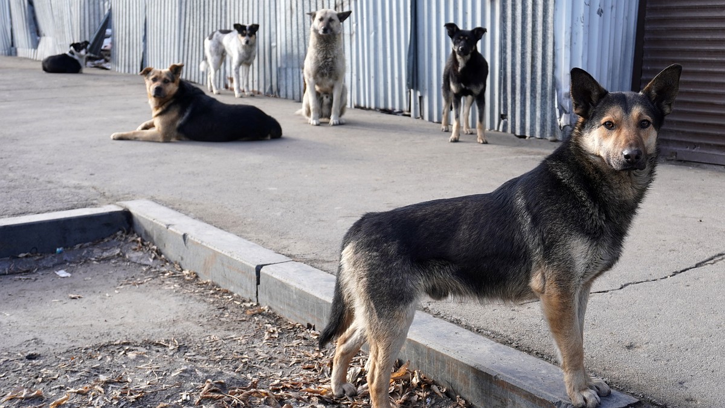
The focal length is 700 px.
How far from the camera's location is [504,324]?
4.03m

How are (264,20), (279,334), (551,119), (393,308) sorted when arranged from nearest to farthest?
(393,308) < (279,334) < (551,119) < (264,20)

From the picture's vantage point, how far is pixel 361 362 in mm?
4035

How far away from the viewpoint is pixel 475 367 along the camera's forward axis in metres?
3.42

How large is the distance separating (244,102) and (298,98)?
1.20 m

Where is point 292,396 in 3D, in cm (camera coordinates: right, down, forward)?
(-36, 100, 365)

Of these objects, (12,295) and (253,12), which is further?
(253,12)

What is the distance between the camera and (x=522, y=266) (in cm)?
324

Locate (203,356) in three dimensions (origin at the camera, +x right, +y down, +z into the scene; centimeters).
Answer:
(-94, 90, 414)

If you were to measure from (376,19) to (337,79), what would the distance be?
180cm

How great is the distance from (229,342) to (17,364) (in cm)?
119

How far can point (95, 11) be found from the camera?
876 inches

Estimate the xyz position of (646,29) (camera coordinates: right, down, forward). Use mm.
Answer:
(3685, -2263, 9086)

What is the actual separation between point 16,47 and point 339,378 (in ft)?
93.6

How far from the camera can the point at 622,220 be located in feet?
10.8

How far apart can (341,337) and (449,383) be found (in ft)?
1.98

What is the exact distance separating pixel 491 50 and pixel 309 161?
3.56 meters

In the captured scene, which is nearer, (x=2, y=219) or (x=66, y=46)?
(x=2, y=219)

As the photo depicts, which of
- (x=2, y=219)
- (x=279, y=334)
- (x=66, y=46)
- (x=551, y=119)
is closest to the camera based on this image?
(x=279, y=334)

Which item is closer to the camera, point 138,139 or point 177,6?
point 138,139

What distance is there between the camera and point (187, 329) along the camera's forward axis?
4.55 m

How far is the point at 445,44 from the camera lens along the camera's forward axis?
11.3 meters

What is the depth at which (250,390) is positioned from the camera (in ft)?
11.9
